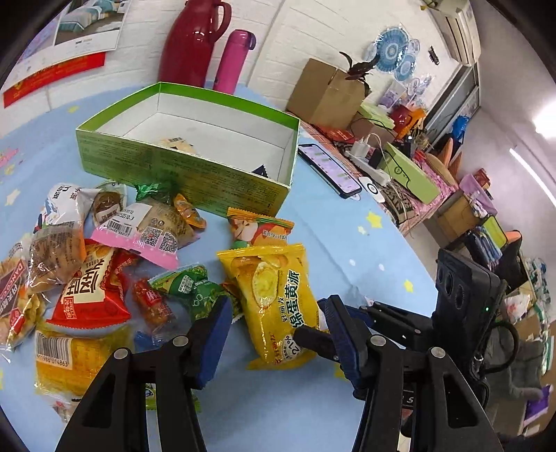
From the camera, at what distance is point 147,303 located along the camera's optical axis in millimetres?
133

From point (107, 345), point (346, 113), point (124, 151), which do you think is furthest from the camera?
point (346, 113)

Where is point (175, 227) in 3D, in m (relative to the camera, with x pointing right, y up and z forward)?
(-0.080, 0.013, 0.152)

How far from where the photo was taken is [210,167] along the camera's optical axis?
7.03 inches

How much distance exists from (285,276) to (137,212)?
0.426 feet

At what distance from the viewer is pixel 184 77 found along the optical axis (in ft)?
1.154

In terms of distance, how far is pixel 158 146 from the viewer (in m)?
0.162

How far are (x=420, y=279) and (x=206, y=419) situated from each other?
0.368 metres

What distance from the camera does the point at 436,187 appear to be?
683 mm

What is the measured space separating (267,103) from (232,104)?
0.249 meters

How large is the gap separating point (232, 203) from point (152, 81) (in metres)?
0.544

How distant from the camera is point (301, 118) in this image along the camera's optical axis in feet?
2.319

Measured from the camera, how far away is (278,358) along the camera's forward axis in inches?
5.64

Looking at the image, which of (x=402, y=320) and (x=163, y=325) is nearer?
(x=163, y=325)

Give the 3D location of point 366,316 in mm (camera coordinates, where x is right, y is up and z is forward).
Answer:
(83, -68, 184)

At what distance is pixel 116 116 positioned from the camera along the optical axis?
202 mm

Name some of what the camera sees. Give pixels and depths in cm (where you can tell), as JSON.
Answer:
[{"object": "orange fruit-print packet", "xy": [259, 226], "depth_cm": 20.7}, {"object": "green pea packet", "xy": [191, 285], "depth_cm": 14.4}, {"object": "smartphone", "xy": [328, 168], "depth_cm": 36.6}, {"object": "pink-edged packet", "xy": [145, 233], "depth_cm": 13.4}, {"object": "green cardboard box", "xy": [180, 174], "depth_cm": 18.7}, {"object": "red-wrapped cake", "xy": [89, 288]}]

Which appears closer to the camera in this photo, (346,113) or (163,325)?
(163,325)
